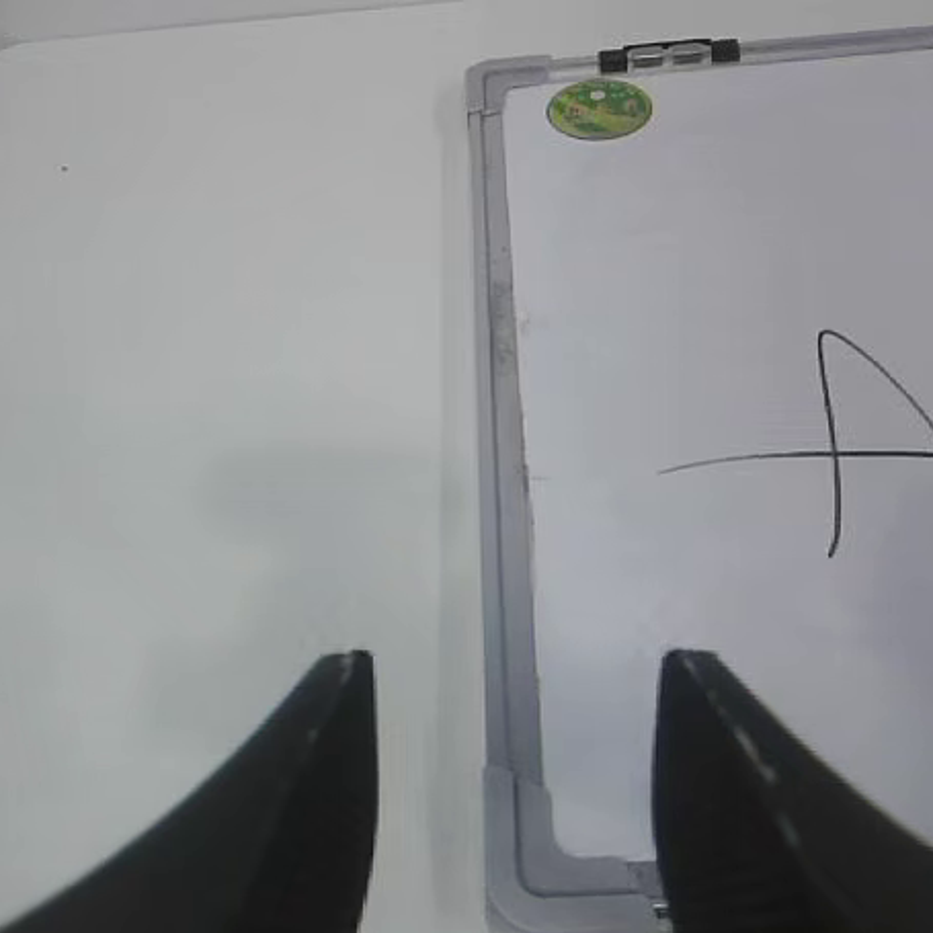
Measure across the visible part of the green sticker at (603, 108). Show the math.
Physical span ≈ 5.3 cm
Endpoints: (548, 108), (651, 108)
Span in the image = 651 - 548 = 103 px
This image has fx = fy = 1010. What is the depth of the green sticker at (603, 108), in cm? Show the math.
Distance = focal length · physical span / span in the image = 1010 · 5.3 / 103 = 52.0 cm
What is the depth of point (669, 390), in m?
0.402
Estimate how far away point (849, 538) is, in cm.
35.3
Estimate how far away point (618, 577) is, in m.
0.350
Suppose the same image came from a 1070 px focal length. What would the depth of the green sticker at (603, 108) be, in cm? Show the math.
Distance = focal length · physical span / span in the image = 1070 · 5.3 / 103 = 55.1 cm
